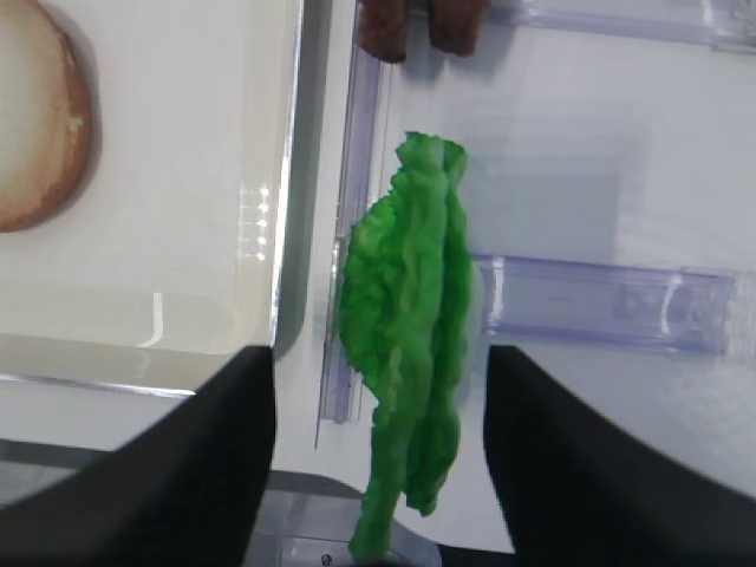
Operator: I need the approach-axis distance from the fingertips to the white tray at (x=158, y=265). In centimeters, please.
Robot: Roughly 12.2 cm
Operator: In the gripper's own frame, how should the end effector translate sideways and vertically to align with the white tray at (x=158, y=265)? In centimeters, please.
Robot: Left 9.2 cm, then down 2.1 cm
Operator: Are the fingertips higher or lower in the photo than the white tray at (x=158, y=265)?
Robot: Lower
